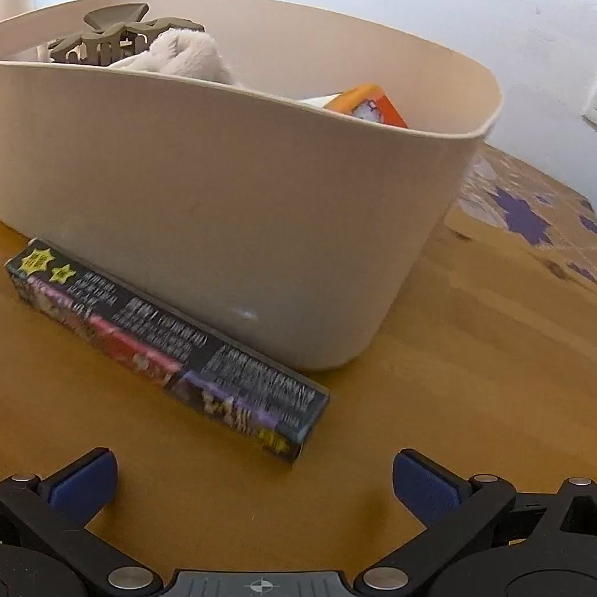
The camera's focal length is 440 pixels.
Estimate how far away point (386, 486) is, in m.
0.149
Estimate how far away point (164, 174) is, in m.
0.131
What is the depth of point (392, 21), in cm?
34.6
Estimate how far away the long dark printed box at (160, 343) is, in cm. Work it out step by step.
Physical size ≈ 2.7 cm
Edge pixels: (144, 374), (178, 312)
Size in pixels = √((178 - 144)² + (374 - 312)²) = 71 px
Depth = focal length · physical size / size in pixels = 440 · 2.7 / 71 = 16.7 cm
